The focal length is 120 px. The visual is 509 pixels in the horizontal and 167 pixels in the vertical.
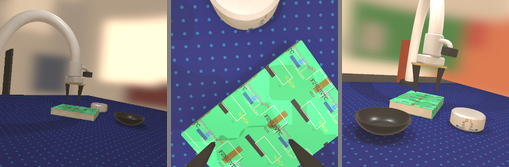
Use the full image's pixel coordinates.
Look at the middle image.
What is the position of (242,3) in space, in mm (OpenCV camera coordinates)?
(-13, -82, 121)

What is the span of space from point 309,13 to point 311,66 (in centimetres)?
7.7

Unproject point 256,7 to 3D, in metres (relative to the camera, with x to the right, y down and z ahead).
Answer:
(0.002, -0.079, 0.122)

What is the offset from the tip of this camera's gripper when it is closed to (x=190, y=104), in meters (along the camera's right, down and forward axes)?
(-0.086, -0.032, 0.037)

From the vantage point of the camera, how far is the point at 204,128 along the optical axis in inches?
5.48

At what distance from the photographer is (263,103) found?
0.459 feet

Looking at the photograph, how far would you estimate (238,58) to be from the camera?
15.9 centimetres

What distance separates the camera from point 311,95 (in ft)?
0.47

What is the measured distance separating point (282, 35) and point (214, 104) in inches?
5.20

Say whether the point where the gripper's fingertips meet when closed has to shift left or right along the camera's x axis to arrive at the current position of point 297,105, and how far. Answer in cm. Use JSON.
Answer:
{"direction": "right", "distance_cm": 5.4}

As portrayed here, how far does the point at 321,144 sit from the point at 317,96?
6.2 cm

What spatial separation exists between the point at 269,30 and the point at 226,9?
6.2 cm

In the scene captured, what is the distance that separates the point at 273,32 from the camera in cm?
15.9

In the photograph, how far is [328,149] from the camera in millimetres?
176

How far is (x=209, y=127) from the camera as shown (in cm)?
13.9

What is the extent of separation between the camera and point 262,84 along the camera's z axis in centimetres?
13.8

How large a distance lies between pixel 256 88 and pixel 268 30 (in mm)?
81

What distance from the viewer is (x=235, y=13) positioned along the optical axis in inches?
4.77

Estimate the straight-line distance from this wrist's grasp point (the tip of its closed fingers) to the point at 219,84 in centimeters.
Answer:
8.3

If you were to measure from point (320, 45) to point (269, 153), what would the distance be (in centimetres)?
15.8

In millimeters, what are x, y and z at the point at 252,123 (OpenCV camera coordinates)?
(-3, 48, 141)
